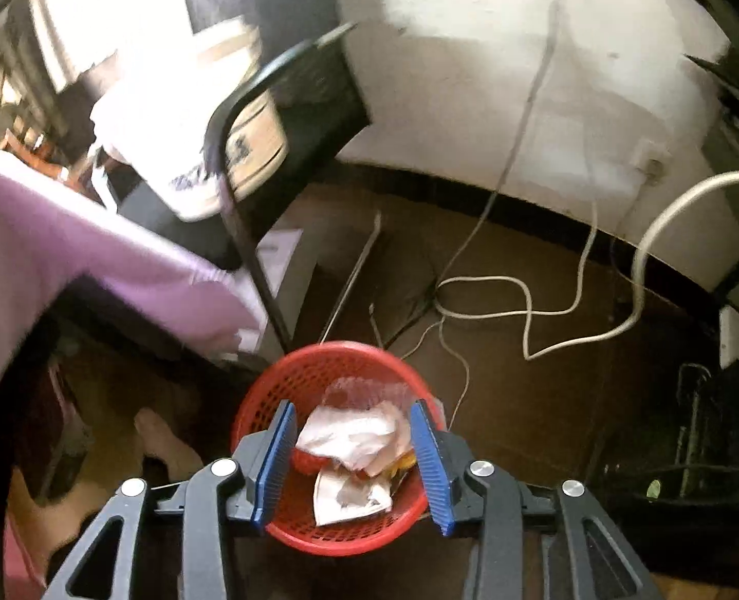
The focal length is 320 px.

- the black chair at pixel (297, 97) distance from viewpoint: 576mm
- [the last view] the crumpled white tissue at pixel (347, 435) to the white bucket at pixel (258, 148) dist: 391mm
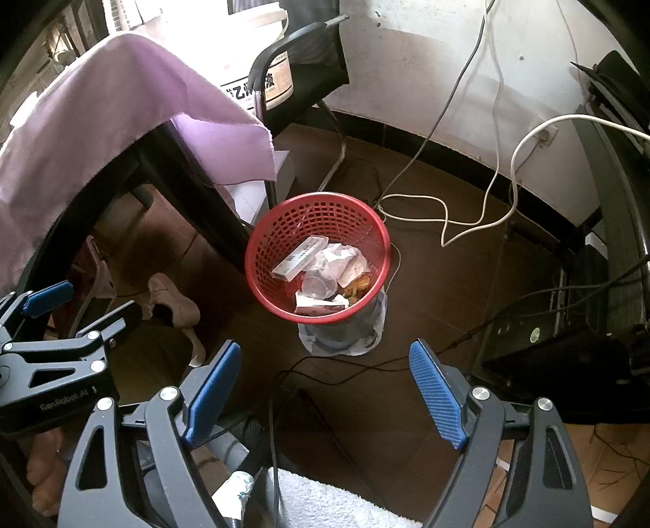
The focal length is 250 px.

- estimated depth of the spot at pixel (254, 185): 738mm
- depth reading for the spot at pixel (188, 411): 64mm
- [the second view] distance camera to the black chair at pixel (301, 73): 523mm
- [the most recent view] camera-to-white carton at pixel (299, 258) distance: 400mm
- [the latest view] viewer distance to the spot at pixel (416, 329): 679mm
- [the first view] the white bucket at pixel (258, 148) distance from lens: 392mm
